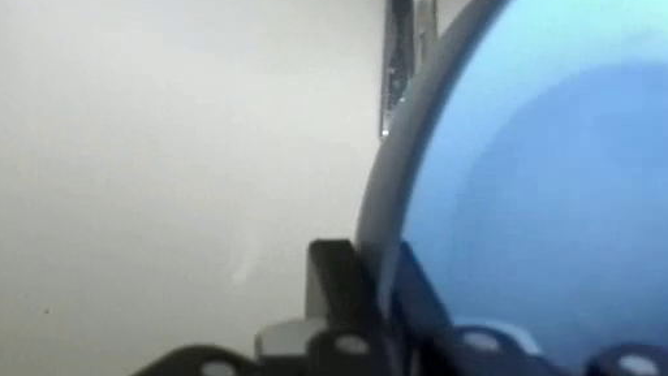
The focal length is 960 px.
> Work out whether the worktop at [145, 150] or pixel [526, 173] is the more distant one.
worktop at [145, 150]
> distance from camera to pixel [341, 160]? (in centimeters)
33.6
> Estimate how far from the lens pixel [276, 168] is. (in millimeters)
337
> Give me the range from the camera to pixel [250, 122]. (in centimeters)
33.1
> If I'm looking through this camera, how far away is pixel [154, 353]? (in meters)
0.365
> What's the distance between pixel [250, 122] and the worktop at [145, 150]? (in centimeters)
3.9
